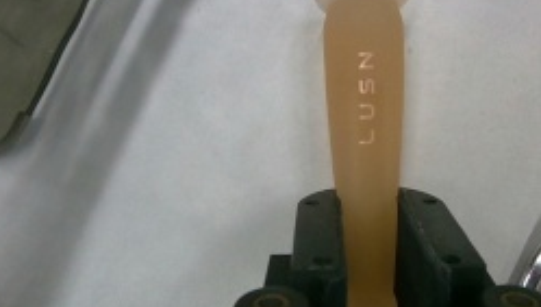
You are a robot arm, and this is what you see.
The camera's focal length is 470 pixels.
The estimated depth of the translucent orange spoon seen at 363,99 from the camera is 8.5 centimetres.
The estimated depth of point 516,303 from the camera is 6.3 centimetres.
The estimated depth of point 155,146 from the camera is 11.9 centimetres.
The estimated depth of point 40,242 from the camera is 11.8 centimetres.
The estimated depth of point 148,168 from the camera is 11.8 centimetres.
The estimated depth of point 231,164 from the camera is 11.6 centimetres.
